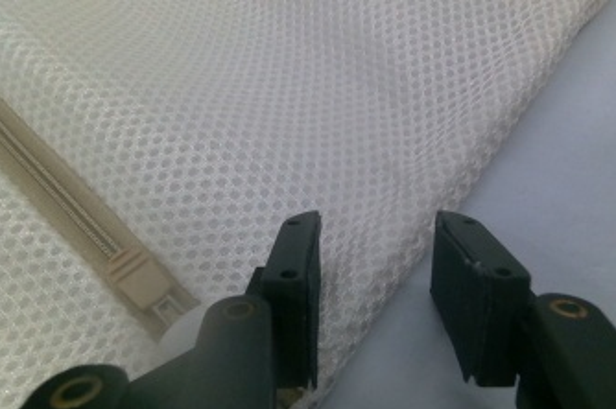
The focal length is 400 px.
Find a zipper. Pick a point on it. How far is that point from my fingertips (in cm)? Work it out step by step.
Where the fingertips would meet: pixel (374, 244), depth ≈ 11.2 cm
Zipper: pixel (89, 225), depth ≈ 11.5 cm
Forward = object depth − fingertip depth = 11.5 − 11.2 = 0.3 cm
Right of the fingertips ≈ -8.2 cm
Down from the fingertips ≈ -0.5 cm
Distance = √(forward² + right² + down²) = √(0.3² + (-8.2)² + (-0.5)²) = 8.2 cm
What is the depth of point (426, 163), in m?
0.121
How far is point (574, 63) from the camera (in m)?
0.152
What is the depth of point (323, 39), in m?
0.168
